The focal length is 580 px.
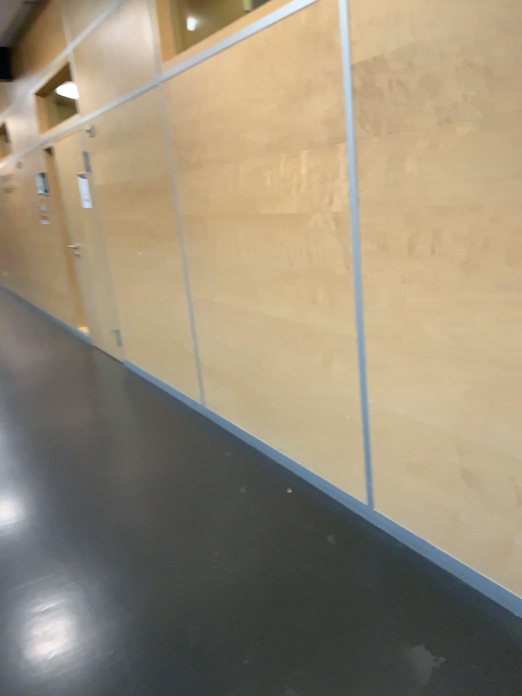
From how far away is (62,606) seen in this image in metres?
2.14

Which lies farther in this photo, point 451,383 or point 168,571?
point 168,571

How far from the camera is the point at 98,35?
158 inches

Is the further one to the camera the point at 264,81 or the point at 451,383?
the point at 264,81

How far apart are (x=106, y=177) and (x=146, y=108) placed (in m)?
1.08

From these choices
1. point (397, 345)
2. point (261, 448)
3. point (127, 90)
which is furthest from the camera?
point (127, 90)

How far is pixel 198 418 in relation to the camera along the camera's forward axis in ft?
12.6

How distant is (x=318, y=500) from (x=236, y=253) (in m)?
1.29

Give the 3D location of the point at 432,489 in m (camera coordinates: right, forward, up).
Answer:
(0.63, 2.10, -0.54)

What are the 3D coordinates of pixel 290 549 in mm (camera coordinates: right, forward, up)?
(126, 2340, -846)

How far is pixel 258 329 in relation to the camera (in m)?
2.95

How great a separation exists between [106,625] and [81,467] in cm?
133

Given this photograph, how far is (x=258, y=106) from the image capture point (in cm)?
253

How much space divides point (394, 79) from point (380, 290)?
709mm

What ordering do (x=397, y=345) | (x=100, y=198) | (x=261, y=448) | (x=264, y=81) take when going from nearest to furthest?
(x=397, y=345)
(x=264, y=81)
(x=261, y=448)
(x=100, y=198)

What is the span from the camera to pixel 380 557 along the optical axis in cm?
223

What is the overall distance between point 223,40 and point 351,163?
40.8 inches

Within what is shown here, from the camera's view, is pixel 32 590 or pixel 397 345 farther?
pixel 32 590

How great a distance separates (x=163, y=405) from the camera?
417 centimetres

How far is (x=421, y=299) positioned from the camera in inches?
76.8

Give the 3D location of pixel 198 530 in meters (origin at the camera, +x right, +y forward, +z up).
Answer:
(-0.27, 2.54, -0.83)

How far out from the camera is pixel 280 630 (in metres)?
1.91

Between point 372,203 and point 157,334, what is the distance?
2518 millimetres
